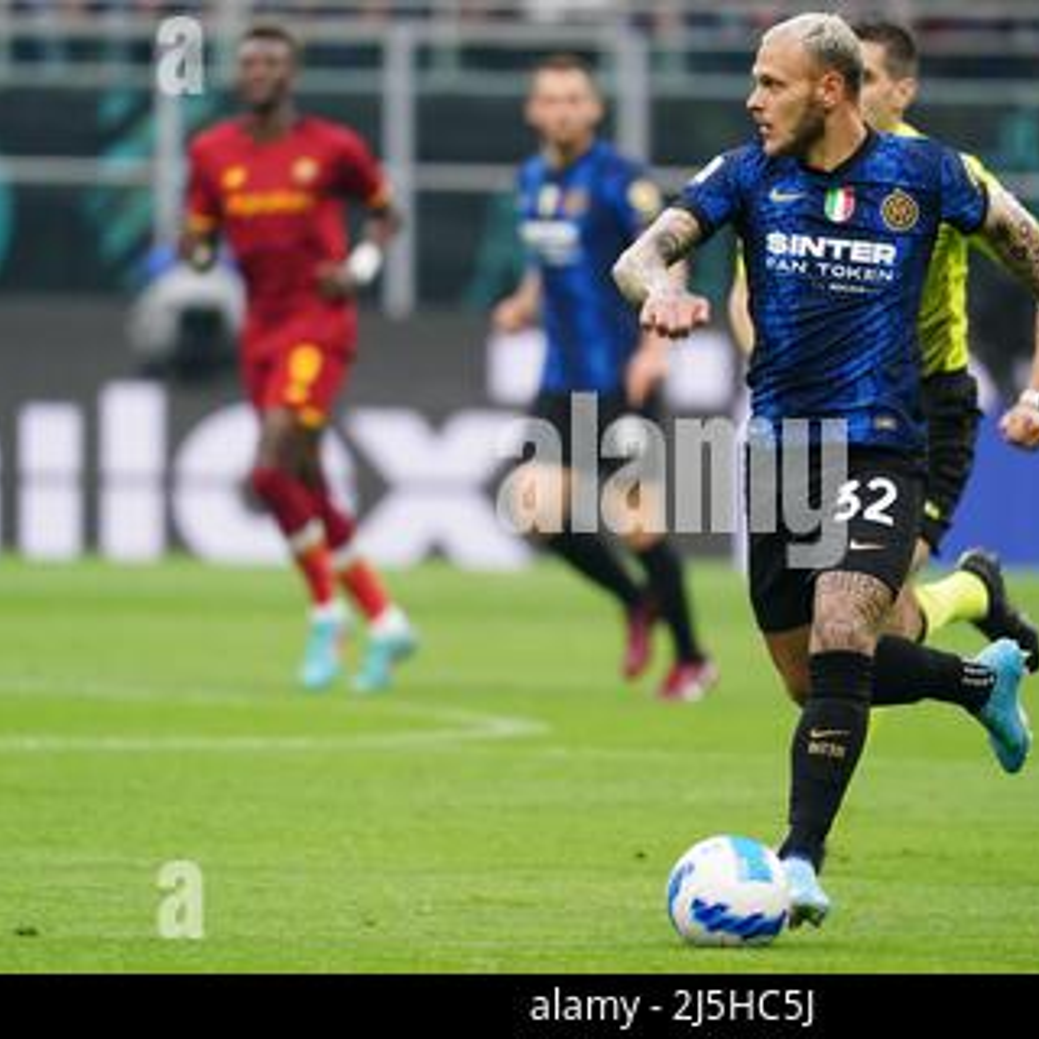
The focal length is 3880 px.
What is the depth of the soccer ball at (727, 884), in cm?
929.7
